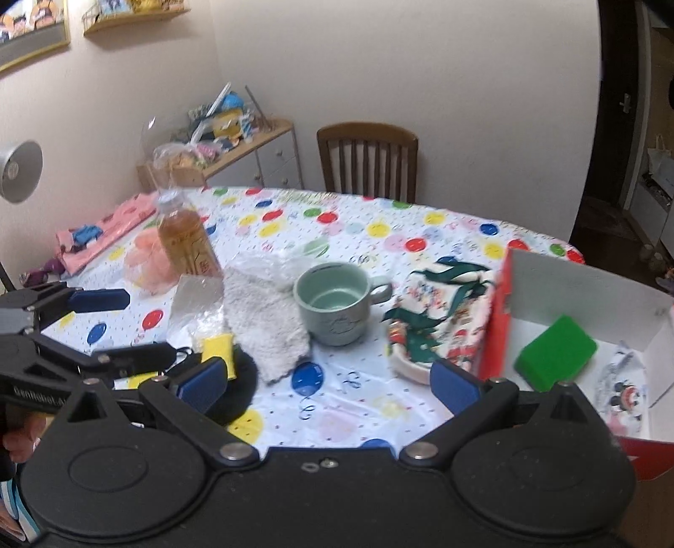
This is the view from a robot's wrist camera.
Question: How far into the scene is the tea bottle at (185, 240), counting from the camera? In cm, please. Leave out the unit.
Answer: 38.1

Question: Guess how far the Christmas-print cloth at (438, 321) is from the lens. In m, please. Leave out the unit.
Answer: 0.350

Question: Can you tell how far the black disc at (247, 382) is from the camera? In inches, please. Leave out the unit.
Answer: 13.7

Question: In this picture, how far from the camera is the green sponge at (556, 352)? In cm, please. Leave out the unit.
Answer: 28.9

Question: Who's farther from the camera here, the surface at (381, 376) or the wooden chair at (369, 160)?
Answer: wooden chair at (369, 160)

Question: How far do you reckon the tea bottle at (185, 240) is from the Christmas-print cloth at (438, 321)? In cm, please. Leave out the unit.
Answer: 33.4

